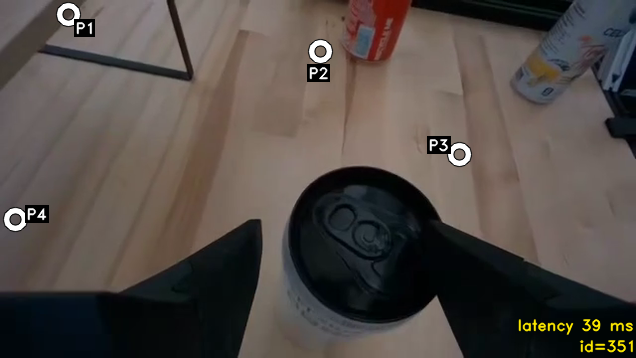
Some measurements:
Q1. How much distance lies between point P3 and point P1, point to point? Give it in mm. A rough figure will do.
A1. about 331mm

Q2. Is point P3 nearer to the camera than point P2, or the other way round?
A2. point P3

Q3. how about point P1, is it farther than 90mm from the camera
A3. yes

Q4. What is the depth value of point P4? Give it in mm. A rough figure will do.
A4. about 247mm

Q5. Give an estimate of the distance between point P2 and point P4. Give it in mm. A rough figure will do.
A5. about 333mm

